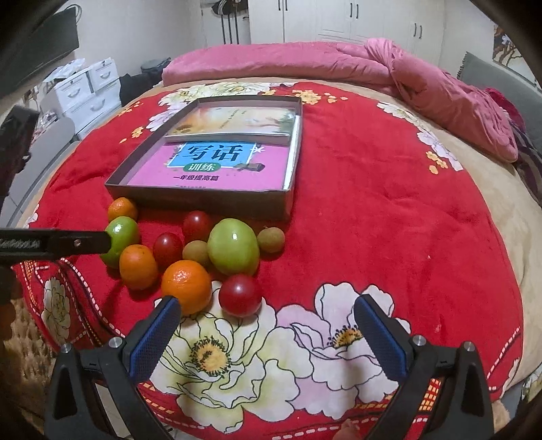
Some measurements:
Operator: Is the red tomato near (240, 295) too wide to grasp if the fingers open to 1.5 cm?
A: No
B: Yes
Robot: B: Yes
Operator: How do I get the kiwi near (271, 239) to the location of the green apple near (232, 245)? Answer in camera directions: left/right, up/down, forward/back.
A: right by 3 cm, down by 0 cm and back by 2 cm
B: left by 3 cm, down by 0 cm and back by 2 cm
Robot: B: left by 3 cm, down by 0 cm and back by 2 cm
